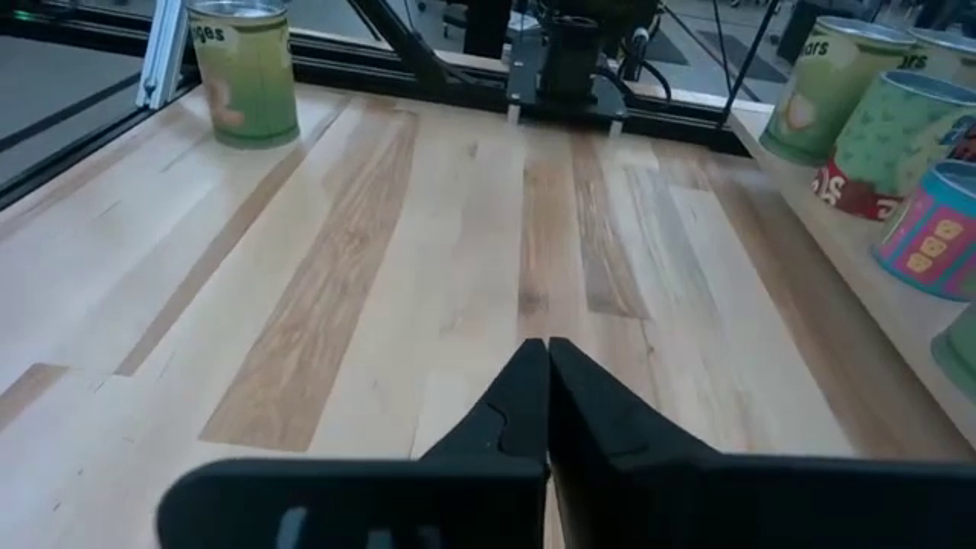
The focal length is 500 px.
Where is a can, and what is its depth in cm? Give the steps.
Position in the image: (238, 28)
Edge pixels: (201, 77), (291, 67)
Span in pixels = √((291 − 201)² + (77 − 67)²) = 91 px
Physical span ≈ 6.5 cm
Depth = focal length × physical span ÷ span in pixels = 500 × 6.5 ÷ 91 = 35.7 cm
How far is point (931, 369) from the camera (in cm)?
24.2
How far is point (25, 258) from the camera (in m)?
0.28
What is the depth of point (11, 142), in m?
0.36
